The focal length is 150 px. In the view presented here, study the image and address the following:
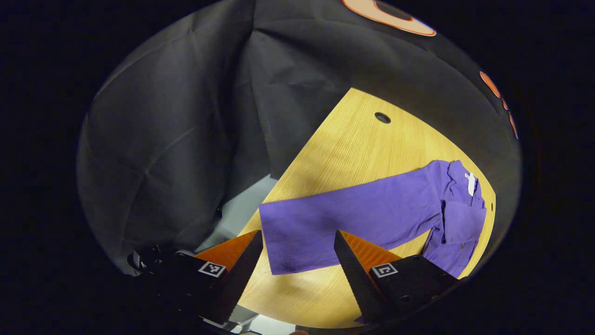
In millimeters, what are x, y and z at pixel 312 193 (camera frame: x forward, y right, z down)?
(259, 26, 44)

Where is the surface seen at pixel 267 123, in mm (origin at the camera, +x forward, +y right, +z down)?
(748, -160, -289)

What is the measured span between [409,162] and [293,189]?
31.9cm

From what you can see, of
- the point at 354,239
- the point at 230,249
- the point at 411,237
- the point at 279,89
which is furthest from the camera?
the point at 279,89

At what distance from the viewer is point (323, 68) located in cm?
45.8

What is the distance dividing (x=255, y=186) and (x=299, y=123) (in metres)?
0.63

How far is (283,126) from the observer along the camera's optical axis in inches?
29.70

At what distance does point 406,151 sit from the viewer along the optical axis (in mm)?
334

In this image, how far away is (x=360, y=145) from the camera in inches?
13.02

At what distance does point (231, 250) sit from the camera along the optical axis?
9.7 cm

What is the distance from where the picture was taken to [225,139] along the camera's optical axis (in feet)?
2.00

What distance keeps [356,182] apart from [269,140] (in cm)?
69.2

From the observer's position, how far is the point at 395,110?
1.430 ft

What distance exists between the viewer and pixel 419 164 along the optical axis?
31.2 cm

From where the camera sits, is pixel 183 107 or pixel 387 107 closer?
pixel 183 107

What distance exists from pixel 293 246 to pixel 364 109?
477mm

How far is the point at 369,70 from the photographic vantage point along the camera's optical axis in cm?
36.3

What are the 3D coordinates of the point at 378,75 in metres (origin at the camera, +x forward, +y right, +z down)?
(0.365, 0.289, -0.391)

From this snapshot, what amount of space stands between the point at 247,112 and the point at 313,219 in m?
0.67

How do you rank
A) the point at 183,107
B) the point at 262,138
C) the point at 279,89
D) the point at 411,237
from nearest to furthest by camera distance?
1. the point at 411,237
2. the point at 183,107
3. the point at 279,89
4. the point at 262,138

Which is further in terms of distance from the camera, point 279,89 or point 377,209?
point 279,89

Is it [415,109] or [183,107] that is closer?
[183,107]

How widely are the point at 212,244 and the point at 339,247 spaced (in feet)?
3.48
